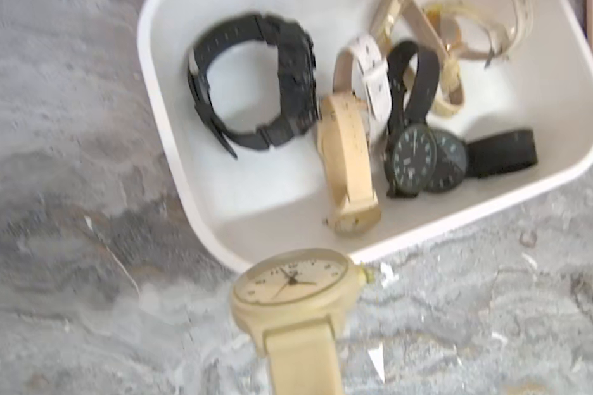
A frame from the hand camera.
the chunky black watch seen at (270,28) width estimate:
0.069 m.
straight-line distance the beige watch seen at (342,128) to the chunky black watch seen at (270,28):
0.073 m.
